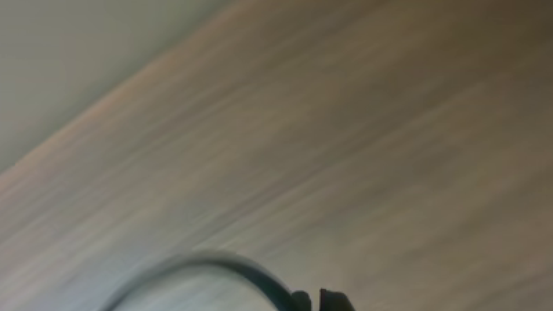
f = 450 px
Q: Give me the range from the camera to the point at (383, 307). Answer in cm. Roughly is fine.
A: 31 centimetres
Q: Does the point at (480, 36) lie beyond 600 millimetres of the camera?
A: No
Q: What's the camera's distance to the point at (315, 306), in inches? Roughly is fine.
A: 13 inches
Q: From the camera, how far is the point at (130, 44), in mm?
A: 511 millimetres
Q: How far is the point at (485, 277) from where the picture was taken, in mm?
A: 286 millimetres
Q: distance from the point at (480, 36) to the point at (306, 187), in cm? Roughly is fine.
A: 19 centimetres
